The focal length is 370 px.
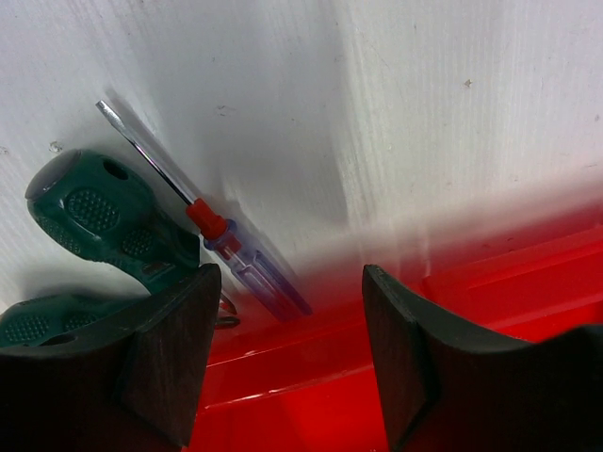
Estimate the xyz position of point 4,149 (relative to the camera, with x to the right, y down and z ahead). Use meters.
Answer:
(-0.106, -0.029, 0.128)

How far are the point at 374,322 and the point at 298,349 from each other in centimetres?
4.6

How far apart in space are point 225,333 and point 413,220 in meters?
0.108

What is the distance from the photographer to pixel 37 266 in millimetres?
155

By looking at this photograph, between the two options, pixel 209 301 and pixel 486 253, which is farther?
pixel 486 253

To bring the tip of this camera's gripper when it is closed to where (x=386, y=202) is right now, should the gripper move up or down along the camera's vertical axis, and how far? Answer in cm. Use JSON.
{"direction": "up", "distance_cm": 2.9}

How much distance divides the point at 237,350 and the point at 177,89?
10.6 cm

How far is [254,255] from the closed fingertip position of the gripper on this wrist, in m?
0.022

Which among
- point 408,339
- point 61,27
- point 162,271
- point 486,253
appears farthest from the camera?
point 486,253

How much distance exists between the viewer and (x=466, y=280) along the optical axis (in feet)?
0.516

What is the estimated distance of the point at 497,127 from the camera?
15.2 centimetres

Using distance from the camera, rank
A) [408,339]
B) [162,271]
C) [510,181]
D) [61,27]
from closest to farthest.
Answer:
[408,339] → [61,27] → [162,271] → [510,181]

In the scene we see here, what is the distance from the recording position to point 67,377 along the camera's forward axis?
55 millimetres

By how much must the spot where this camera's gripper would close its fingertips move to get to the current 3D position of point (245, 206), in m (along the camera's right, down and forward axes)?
(-0.019, -0.027, 0.004)

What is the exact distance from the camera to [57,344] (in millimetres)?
68

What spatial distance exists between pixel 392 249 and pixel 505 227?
0.059 meters

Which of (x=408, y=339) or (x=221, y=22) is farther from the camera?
(x=221, y=22)

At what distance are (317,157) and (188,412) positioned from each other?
10.0cm

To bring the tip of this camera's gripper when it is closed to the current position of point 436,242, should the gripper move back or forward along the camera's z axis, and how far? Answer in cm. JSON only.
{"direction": "forward", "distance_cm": 3.1}

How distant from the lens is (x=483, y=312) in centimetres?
15.2

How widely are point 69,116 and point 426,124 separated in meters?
0.132

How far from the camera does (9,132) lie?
12.5 cm

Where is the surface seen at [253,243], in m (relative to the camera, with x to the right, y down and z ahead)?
(-0.022, 0.006, 0.164)

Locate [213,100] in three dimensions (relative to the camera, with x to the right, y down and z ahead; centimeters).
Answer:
(-3.2, -4.6, 13.0)

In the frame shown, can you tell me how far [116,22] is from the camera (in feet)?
0.371

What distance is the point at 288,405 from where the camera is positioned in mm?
230

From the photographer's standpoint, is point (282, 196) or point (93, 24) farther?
point (282, 196)
